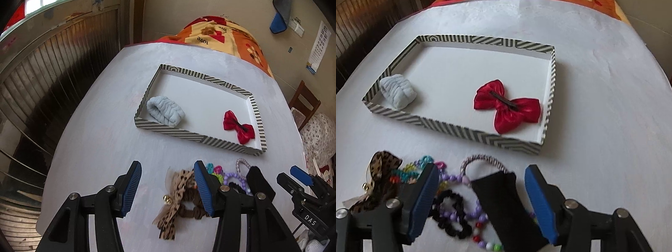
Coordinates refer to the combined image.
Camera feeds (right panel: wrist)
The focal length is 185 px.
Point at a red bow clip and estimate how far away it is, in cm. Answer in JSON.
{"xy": [506, 107], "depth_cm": 27.8}
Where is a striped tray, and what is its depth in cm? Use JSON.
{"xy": [458, 128], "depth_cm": 24.5}
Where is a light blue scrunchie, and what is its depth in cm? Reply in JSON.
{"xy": [398, 92], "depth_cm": 30.2}
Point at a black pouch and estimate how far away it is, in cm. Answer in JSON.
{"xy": [509, 212], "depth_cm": 17.3}
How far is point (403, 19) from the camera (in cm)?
53.7
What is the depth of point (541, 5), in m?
0.40
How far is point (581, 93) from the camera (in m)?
0.30
